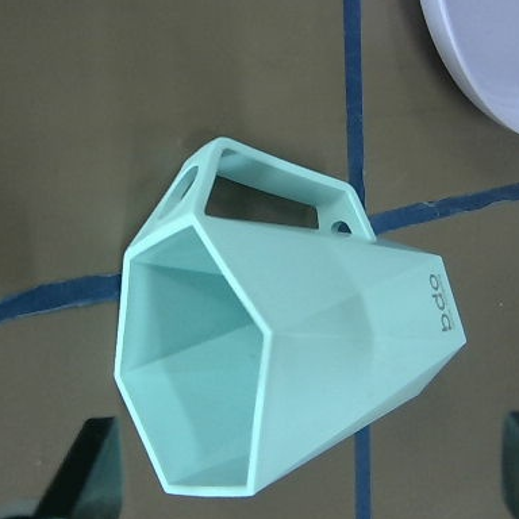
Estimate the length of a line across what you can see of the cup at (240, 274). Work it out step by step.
Real span ≈ 10.2 cm
Edge pixels: (178, 172), (342, 439)
Span in pixels = √((342 - 178)² + (439 - 172)²) = 313 px
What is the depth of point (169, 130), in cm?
22.1
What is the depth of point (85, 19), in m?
0.200
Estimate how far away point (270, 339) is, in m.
0.161
